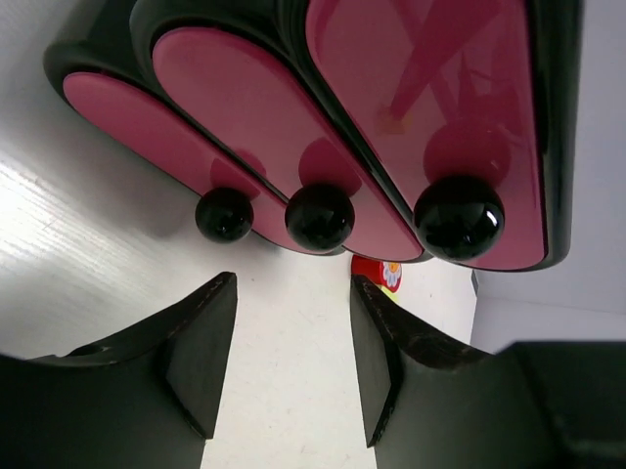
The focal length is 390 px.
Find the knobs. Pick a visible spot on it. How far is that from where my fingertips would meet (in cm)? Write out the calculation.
Where the fingertips would meet: at (291, 281), depth ≈ 14.9 cm
Knobs: at (319, 216), depth ≈ 16.1 cm
Ahead = object depth - fingertip depth = 16.1 - 14.9 = 1.2 cm
Right of the fingertips ≈ 1.1 cm
Down from the fingertips ≈ -2.6 cm
Distance = √(ahead² + right² + down²) = √(1.2² + 1.1² + (-2.6)²) = 3.1 cm
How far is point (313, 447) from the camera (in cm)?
35.2
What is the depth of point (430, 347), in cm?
7.7
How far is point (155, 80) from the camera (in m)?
0.131
